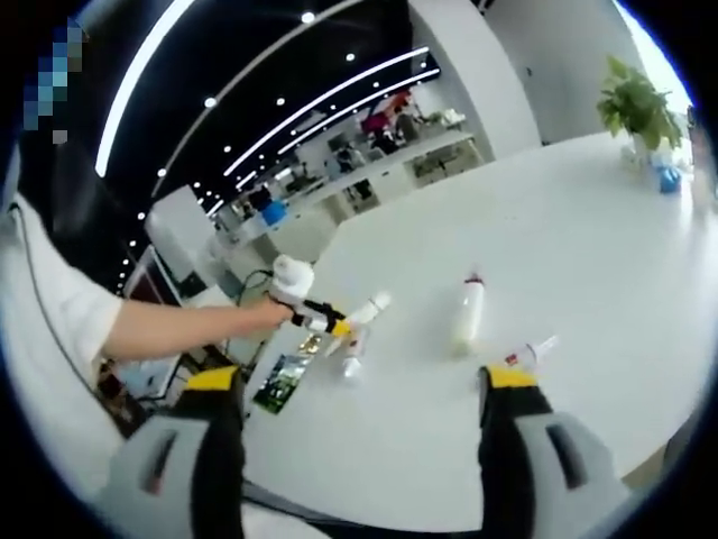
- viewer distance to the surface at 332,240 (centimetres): 108
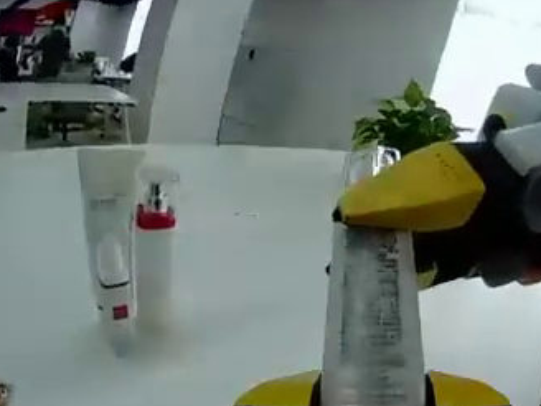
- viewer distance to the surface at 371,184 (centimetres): 11
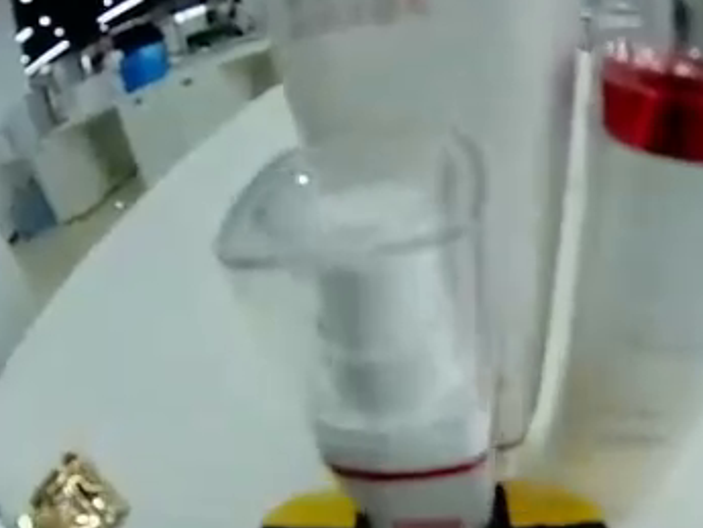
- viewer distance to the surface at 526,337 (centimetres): 8
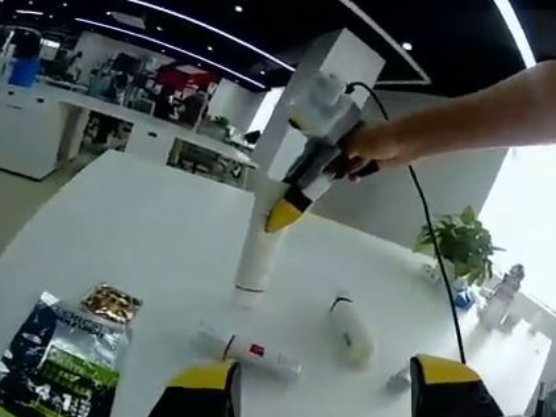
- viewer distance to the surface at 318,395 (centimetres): 26
